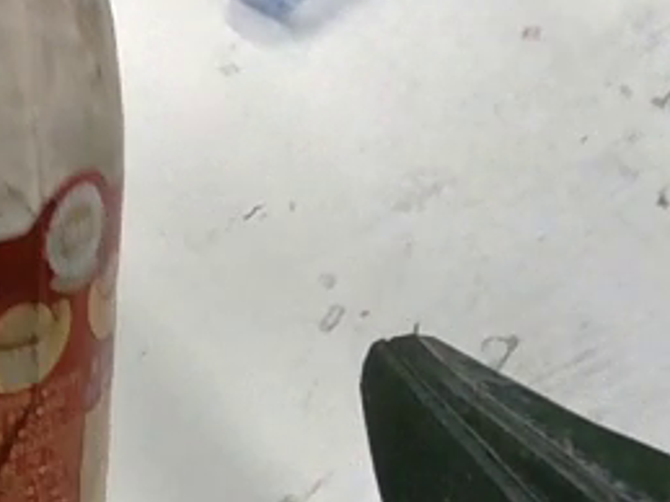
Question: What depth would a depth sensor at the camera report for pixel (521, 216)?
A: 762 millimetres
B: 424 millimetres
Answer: B

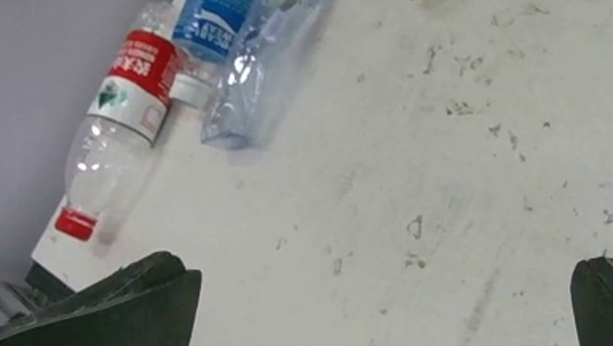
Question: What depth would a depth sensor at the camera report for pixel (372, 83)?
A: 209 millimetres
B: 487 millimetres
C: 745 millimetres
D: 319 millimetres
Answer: B

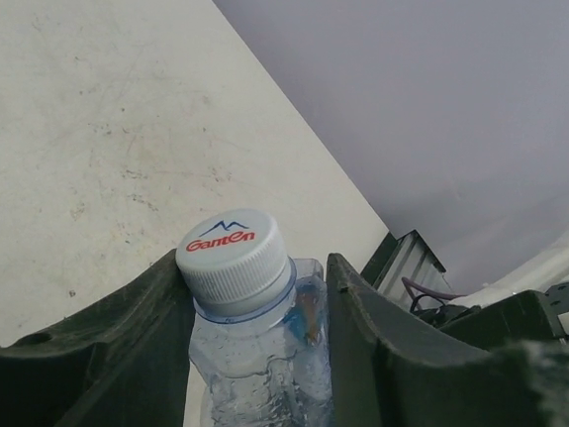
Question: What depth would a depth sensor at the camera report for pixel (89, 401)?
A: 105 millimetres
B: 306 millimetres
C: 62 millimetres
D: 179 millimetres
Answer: C

